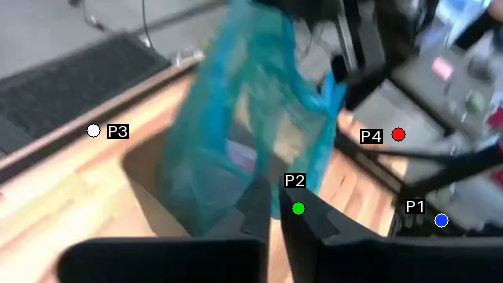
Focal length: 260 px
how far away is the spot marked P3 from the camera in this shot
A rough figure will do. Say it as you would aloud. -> Fifty-six centimetres
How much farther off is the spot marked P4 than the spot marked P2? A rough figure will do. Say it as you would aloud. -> Two hundred twenty-two centimetres
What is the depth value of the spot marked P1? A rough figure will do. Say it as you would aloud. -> Seventy-six centimetres
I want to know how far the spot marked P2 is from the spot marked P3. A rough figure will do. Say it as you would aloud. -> Sixty-one centimetres
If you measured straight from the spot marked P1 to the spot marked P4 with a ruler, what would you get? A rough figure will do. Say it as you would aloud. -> One hundred seventy-four centimetres
